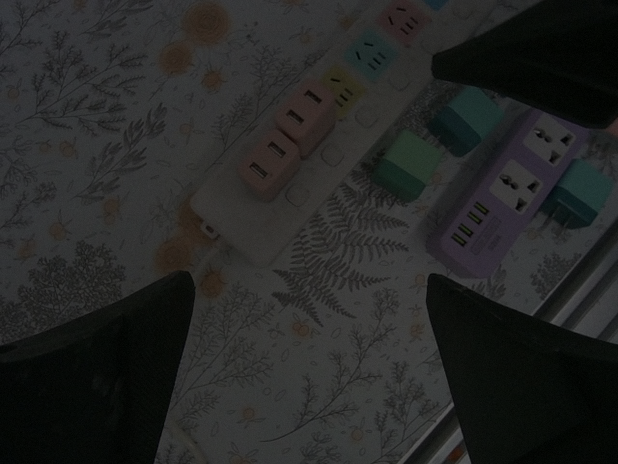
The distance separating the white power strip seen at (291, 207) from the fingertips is 14.6 centimetres.
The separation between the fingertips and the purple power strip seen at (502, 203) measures 21.8 centimetres.
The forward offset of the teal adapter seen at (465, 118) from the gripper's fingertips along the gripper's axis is 18.8 centimetres.
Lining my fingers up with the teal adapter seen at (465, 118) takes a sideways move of 12.7 centimetres right.
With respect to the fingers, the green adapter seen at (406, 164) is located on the right.
